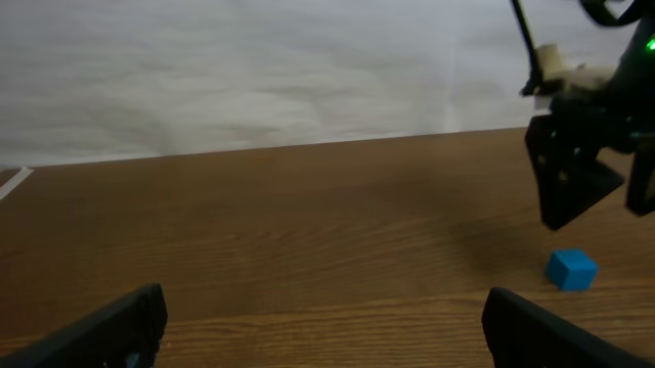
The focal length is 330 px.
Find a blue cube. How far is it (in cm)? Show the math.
Position in the image: (571, 270)
Edges: (572, 249), (572, 290)
Span in pixels = 290 - 249 = 41 px
True span ~ 3.7 cm
Distance from the camera = focal length * true span / span in pixels = 330 * 3.7 / 41 = 29.8 cm
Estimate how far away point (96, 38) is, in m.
0.50
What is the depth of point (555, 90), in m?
0.27
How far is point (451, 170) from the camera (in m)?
0.52
